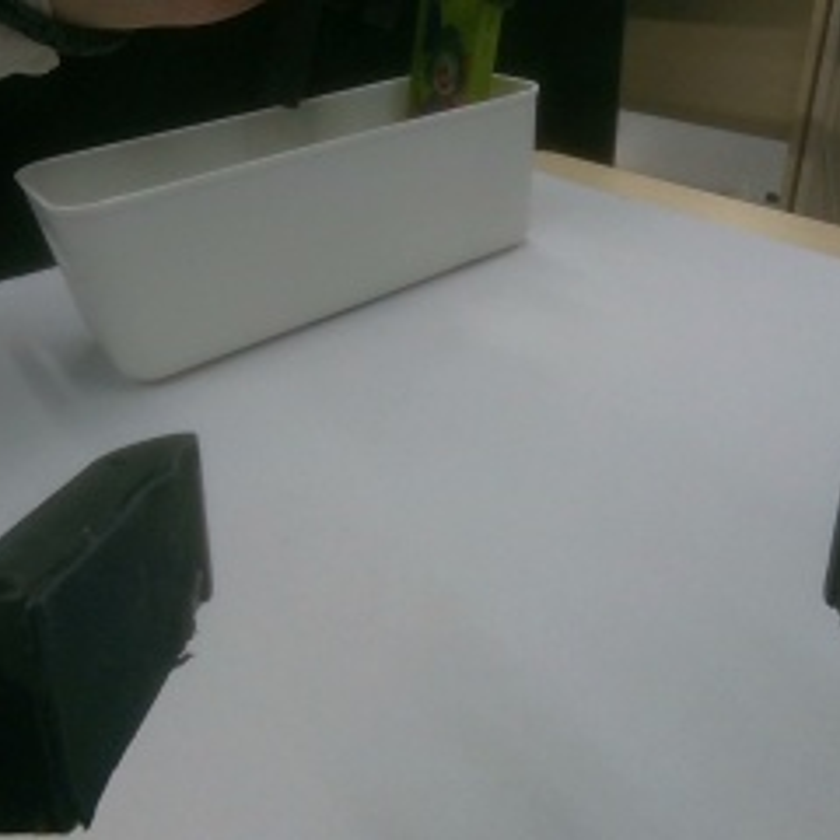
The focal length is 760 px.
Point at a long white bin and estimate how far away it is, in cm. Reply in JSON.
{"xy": [232, 225], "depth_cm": 35.7}
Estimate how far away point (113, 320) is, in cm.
35.1
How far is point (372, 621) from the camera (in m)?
0.25
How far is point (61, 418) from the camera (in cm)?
35.7
